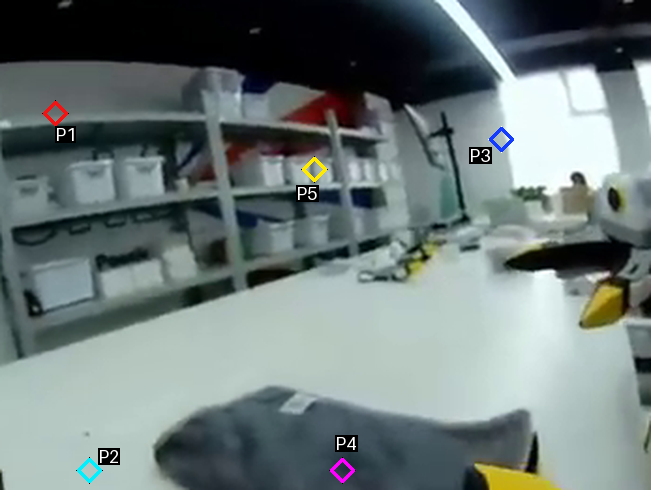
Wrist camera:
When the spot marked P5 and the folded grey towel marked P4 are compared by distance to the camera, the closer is the folded grey towel marked P4.
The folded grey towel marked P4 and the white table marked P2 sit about twenty-seven centimetres from each other.
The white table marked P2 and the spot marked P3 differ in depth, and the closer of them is the white table marked P2.
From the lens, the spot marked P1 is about two hundred thirty-one centimetres away.
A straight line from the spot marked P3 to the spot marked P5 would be three hundred thirty-six centimetres long.
